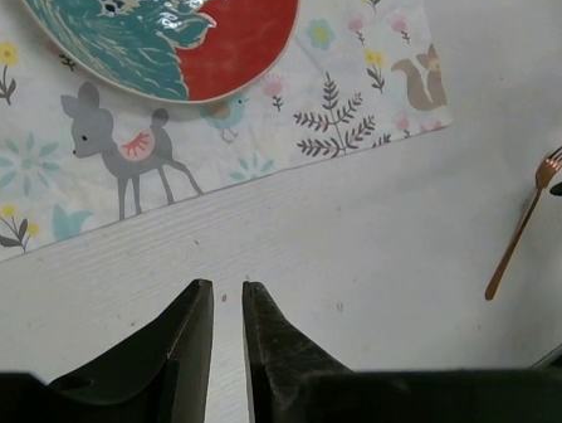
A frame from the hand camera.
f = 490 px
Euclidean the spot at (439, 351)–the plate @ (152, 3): 391 mm
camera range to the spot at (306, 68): 413 mm
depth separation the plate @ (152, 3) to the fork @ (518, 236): 207 mm
